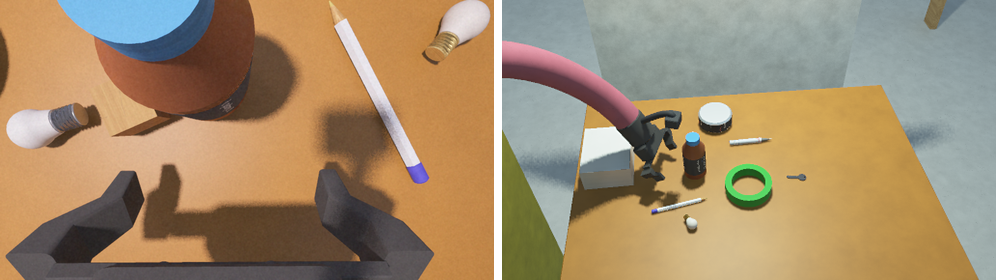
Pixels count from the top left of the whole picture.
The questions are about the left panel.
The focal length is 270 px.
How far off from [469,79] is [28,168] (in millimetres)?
279

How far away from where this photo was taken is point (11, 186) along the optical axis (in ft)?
0.536

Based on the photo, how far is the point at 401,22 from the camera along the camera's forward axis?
0.164 meters

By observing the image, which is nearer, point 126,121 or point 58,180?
point 126,121

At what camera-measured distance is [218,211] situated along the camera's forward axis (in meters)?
0.166

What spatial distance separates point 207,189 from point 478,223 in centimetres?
17.4

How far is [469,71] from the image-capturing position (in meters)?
0.166

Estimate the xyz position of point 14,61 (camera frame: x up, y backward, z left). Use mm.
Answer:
(47, -161, 141)

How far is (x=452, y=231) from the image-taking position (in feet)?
0.556

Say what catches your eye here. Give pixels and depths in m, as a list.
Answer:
- cube (123, 111): 0.137 m
- bottle (175, 51): 0.060 m
- pencil (378, 96): 0.157 m
- bulb (44, 125): 0.144 m

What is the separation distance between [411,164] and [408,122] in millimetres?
27

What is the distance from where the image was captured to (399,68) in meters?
0.165

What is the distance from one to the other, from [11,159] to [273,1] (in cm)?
18.8

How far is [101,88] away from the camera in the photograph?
0.136 m

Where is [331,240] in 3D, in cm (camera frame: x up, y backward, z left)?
(-6.4, -16.8, -5.3)

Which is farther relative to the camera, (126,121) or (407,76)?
(407,76)

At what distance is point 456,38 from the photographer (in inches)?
5.87
